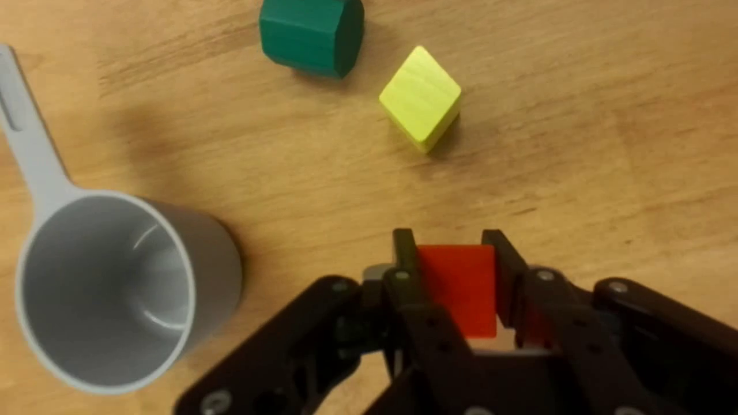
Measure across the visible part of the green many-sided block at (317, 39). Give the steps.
Physical size ≈ 5.0 cm
Edge pixels: (260, 39), (362, 39)
Size in pixels = 362 - 260 = 102 px
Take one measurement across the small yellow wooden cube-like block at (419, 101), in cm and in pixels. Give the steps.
Physical size ≈ 2.9 cm
Edge pixels: (397, 124), (448, 73)
Size in pixels = √((448 - 397)² + (124 - 73)²) = 72 px
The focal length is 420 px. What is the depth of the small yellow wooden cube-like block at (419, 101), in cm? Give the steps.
Depth = focal length · physical size / size in pixels = 420 · 2.9 / 72 = 16.9 cm
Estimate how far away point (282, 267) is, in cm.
22.5
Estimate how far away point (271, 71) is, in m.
0.227
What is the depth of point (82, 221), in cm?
19.6
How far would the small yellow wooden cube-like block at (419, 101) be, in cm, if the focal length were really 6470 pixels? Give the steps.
Depth = focal length · physical size / size in pixels = 6470 · 2.9 / 72 = 260.6 cm
